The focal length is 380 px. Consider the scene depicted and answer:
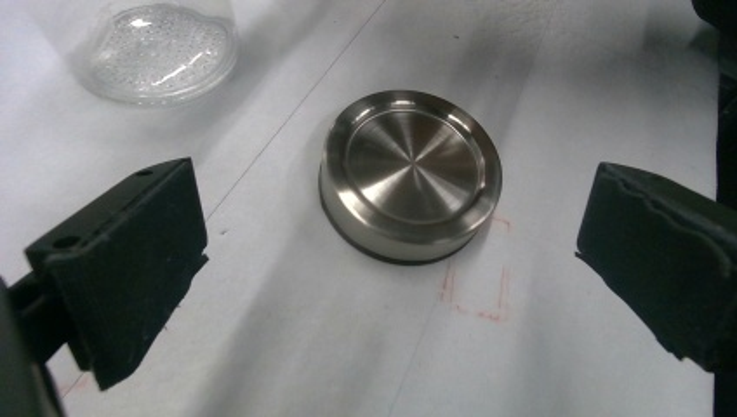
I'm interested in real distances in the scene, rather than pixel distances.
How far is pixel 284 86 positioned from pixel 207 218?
0.075 meters

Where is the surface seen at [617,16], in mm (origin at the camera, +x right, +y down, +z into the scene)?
(165, -128, 248)

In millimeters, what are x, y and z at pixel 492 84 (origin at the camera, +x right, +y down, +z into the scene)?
(67, -67, 202)

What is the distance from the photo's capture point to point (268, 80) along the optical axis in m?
0.182

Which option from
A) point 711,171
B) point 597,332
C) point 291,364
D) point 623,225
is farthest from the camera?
point 711,171

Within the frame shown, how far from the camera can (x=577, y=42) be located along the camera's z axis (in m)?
0.229

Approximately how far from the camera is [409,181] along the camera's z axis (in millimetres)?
146

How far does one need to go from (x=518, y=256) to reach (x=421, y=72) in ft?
0.349

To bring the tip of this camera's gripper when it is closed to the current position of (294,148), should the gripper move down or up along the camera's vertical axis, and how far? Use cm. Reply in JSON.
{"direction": "up", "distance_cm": 2.2}

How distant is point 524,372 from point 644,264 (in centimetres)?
8.3

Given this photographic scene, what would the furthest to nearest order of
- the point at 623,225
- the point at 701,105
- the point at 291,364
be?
the point at 701,105, the point at 291,364, the point at 623,225

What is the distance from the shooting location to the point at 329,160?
14.4cm

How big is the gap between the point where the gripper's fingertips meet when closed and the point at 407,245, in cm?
3.4

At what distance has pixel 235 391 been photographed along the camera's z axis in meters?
0.121

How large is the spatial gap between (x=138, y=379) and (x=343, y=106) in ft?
0.443

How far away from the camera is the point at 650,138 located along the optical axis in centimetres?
20.2

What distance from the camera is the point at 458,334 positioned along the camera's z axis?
140mm

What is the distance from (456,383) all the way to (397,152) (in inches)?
3.48

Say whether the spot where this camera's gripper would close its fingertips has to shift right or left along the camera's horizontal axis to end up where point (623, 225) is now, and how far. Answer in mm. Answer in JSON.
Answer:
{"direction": "right", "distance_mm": 46}

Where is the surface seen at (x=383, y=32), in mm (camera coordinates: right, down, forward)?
(8, -98, 208)

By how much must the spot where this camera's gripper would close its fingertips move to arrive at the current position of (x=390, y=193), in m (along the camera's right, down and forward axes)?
(0.003, -0.001, 0.034)

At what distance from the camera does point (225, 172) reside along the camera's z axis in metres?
0.156

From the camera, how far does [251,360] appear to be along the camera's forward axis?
0.126 m

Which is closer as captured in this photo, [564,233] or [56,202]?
[56,202]

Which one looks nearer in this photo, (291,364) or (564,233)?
(291,364)

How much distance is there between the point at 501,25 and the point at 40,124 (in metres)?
0.239

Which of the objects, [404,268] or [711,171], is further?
[711,171]
